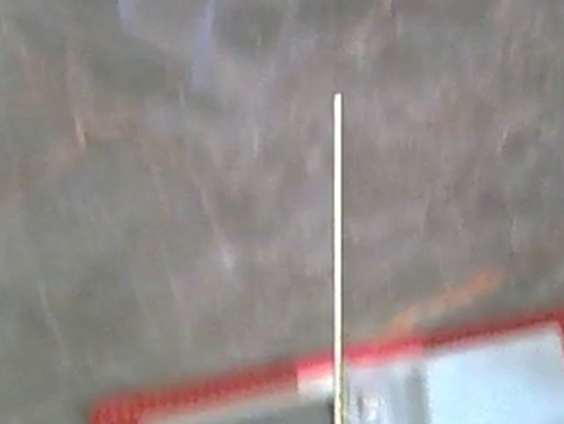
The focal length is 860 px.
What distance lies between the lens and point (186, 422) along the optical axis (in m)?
0.237

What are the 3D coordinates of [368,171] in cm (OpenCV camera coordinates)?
(2.7, -1.2, 26.4)

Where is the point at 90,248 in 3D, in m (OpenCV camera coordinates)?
(-0.051, 0.010, 0.235)

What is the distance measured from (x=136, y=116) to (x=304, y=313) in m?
0.074

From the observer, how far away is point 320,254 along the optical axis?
0.839 feet

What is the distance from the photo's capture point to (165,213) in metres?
0.243

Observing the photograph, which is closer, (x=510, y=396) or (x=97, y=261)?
(x=97, y=261)

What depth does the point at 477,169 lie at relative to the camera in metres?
0.277

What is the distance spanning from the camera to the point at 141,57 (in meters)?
0.246

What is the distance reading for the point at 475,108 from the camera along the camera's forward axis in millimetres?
280

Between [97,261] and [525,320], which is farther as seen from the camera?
[525,320]

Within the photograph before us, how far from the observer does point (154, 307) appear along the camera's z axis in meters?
0.238

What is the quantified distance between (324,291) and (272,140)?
1.86 inches

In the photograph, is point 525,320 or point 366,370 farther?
point 525,320

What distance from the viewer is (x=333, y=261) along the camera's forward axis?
0.257 m

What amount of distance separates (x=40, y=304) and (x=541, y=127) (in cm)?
17.0

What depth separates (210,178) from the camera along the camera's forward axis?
9.76 inches

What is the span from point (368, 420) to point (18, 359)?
0.097 m

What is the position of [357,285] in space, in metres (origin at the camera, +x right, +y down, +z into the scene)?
(0.023, 0.022, 0.259)

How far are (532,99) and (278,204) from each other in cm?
9.9
